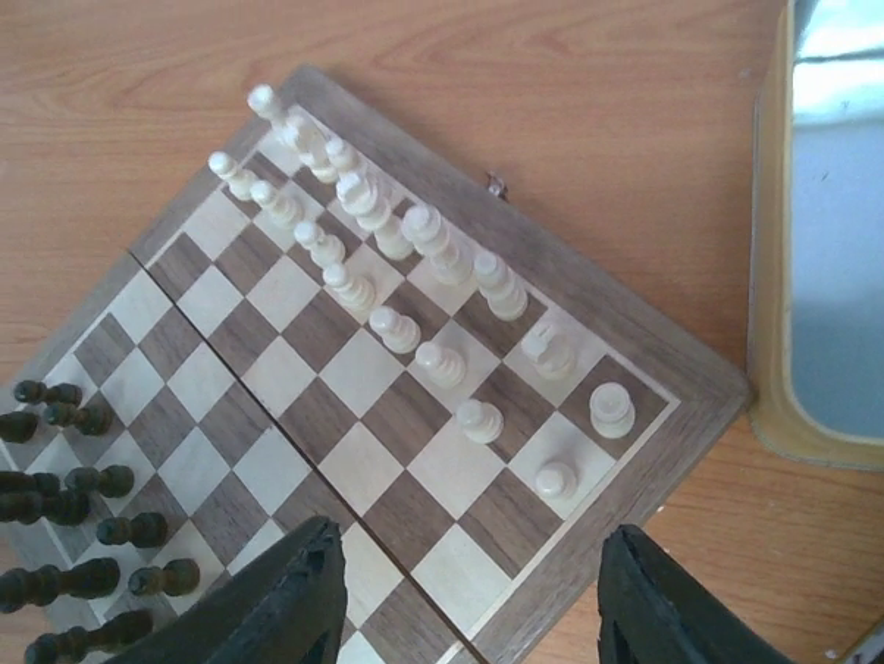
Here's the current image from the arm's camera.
left or right of the gripper, the dark brown wooden chessmen at [66, 647]? Format: JSON
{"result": "left"}

Is 200 mm more than the distance from the fingertips to the cream-coloured chessmen at [611, 404]? Format: JSON
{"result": true}

sideways move needed to align with the board at [497, 558], in mm? No need to be exact. Format: JSON Use signs: + is right.
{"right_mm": 8}

how far do I still have to push forward to be even with the dark brown wooden chessmen at [66, 647]
(in mm) No need to be exact. Format: JSON
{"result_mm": 67}

Tell me how far into the scene the round-headed chessman at [328, 250] sits, measured from the camera. (in mm) No need to be exact. Format: JSON
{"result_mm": 266}

